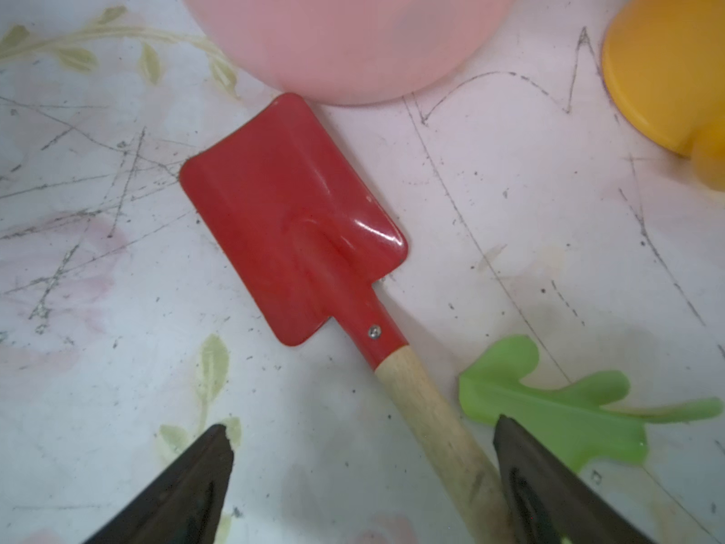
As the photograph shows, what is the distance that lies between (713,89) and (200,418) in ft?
0.787

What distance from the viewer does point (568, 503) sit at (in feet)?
0.213

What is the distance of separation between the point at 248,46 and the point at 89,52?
0.387 feet

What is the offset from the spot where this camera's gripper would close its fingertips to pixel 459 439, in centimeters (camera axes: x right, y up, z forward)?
(3.2, -0.2, 0.5)

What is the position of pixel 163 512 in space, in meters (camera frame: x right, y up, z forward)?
(-0.043, -0.048, 0.066)

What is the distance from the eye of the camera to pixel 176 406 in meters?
0.131

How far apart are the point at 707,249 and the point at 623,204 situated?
39mm

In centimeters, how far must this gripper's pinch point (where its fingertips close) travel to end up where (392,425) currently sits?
3.5

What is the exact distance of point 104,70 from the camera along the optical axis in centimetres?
16.4

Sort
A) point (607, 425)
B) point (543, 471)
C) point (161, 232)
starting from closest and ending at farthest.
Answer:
point (543, 471) < point (607, 425) < point (161, 232)

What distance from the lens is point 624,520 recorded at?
0.061 meters

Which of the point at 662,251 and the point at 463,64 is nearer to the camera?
the point at 662,251

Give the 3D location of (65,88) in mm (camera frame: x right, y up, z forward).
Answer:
(-162, 94, 162)

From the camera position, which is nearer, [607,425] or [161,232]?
[607,425]

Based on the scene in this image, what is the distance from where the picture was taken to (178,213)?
14.8cm

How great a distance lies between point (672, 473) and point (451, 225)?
4.90 inches

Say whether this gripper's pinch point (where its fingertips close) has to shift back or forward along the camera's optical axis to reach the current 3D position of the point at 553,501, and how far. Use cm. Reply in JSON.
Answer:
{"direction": "back", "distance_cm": 2.6}

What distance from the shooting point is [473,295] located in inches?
5.36

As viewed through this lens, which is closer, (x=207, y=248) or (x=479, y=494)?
(x=479, y=494)

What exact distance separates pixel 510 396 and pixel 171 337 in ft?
0.484

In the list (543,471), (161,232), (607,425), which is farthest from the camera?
(161,232)

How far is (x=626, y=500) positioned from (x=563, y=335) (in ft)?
0.198

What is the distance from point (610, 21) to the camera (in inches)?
6.30

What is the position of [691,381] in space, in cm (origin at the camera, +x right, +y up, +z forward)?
(13.6, -4.2, 12.8)

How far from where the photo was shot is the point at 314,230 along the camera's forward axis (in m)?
0.137

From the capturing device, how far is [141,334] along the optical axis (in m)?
0.137

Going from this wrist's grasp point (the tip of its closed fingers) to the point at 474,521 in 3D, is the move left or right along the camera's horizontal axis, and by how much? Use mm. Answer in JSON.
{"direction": "right", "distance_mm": 34}
